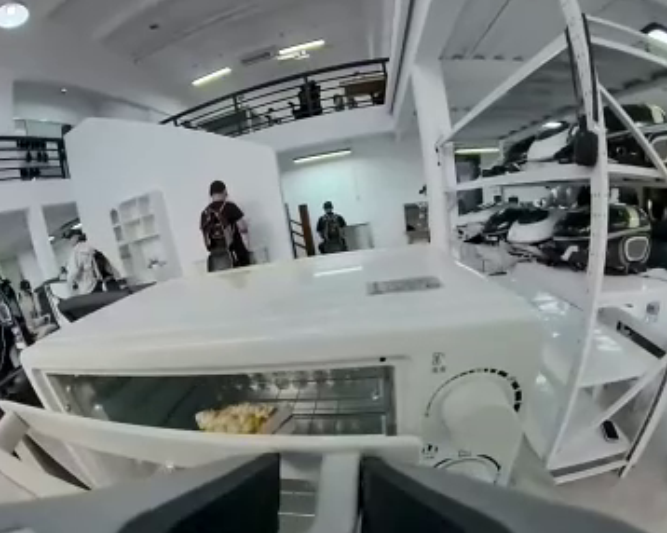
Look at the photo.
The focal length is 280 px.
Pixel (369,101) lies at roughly 4.75 m from the camera.
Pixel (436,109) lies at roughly 2.45 m from the camera.
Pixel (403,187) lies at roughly 5.05 m from the camera.
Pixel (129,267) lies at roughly 4.06 m from the camera.
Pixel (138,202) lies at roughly 3.84 m from the camera.
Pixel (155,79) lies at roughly 5.25 m from the camera.
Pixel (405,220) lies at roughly 5.15 m from the camera.
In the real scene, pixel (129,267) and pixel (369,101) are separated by 4.91 m, point to point.
